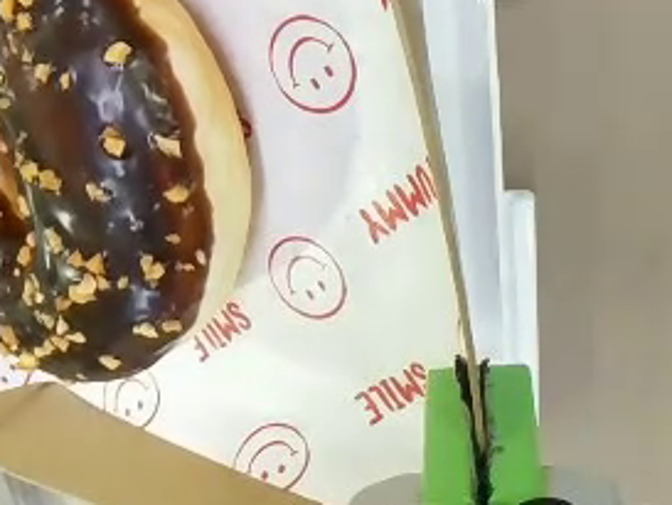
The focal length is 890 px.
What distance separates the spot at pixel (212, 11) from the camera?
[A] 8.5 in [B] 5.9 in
B
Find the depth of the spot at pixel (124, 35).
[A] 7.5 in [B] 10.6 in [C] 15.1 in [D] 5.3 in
D
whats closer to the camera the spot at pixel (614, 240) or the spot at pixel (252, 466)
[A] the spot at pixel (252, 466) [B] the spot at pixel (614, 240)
A
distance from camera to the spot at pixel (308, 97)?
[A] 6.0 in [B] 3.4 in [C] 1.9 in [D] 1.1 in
A
